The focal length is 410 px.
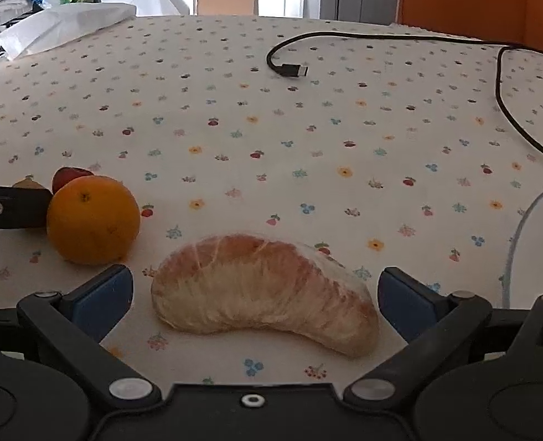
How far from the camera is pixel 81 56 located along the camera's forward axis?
1.185 ft

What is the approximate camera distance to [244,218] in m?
0.203

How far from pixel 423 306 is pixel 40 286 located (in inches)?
6.34

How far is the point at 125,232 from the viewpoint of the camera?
174 mm

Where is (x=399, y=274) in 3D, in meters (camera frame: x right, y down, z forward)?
(0.039, 0.017, 0.124)

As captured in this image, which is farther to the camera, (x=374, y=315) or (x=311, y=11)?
(x=311, y=11)

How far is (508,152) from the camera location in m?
0.245

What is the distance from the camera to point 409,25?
0.521 metres

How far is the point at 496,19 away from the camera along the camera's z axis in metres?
0.538

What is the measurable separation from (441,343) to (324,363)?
0.273 feet

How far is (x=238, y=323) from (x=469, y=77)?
0.308m

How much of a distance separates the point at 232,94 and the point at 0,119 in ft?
0.630

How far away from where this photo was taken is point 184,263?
16.2 centimetres

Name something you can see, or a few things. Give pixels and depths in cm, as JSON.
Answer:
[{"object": "peeled pomelo wedge", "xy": [267, 293], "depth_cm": 15.5}, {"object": "orange", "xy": [93, 218], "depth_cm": 16.3}]

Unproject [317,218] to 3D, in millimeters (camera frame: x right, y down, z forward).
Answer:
(23, -1, 203)

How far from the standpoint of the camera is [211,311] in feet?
0.506

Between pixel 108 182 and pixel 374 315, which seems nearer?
pixel 374 315

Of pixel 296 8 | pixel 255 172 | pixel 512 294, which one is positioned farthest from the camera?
pixel 296 8
